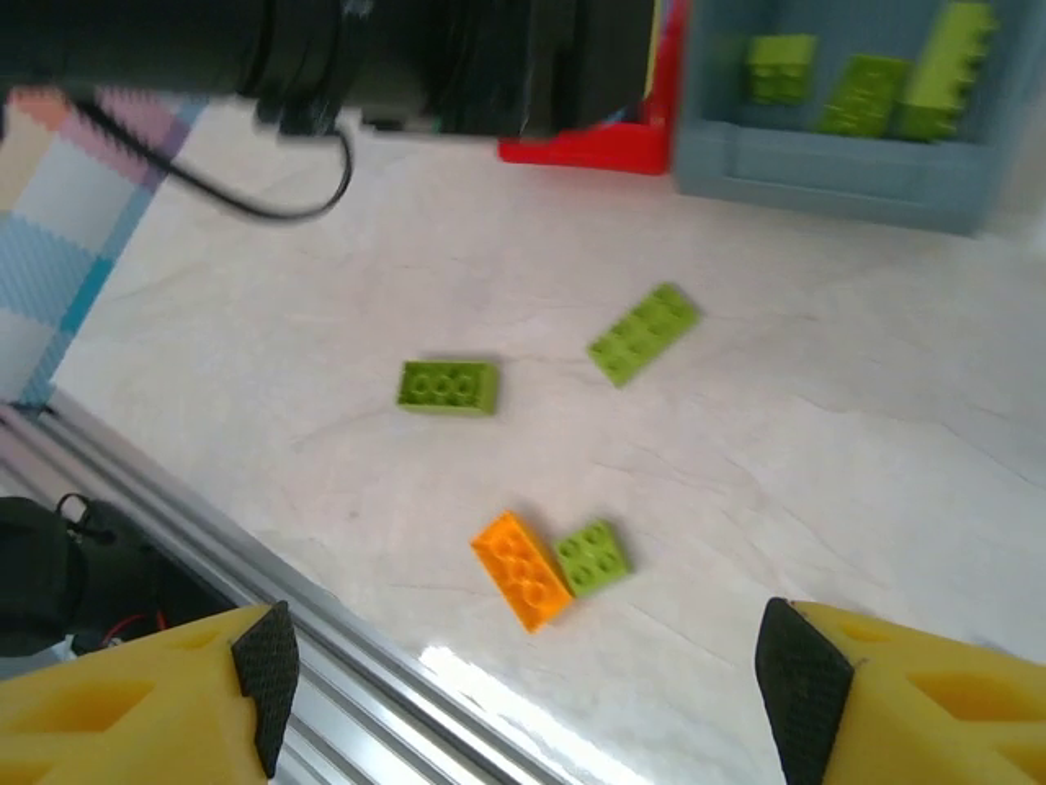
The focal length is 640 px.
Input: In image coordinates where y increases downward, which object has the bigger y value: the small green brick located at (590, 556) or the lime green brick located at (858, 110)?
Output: the small green brick
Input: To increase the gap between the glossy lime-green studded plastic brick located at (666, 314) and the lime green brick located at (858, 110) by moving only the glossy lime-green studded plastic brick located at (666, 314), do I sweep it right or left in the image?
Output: left
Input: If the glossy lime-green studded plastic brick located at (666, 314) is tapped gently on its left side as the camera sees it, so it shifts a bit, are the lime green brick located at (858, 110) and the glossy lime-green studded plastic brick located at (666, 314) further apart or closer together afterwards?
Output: closer together
